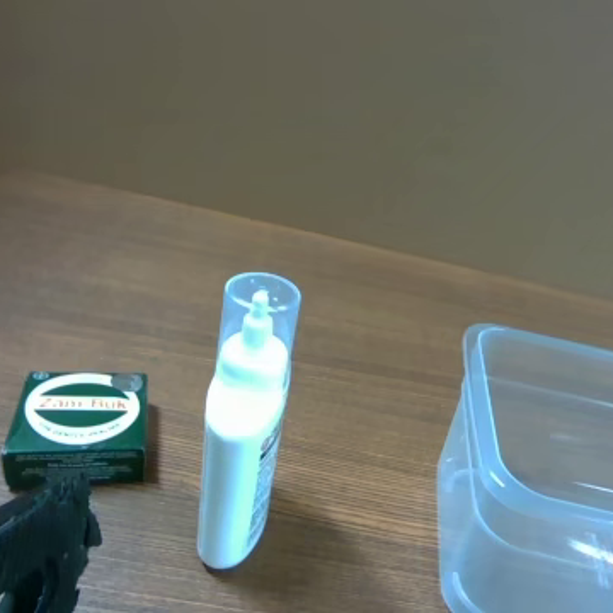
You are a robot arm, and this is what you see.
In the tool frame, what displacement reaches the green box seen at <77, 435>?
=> Left by 14.1 centimeters; down by 10.6 centimeters; forward by 14.8 centimeters.
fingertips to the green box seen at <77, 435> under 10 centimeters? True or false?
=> False.
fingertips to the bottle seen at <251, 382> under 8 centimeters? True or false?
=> False.
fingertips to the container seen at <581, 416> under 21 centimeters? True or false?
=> False.
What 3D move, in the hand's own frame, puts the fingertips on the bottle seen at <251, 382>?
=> Left by 4.1 centimeters; down by 4.6 centimeters; forward by 10.6 centimeters.
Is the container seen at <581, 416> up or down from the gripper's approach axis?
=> Down.
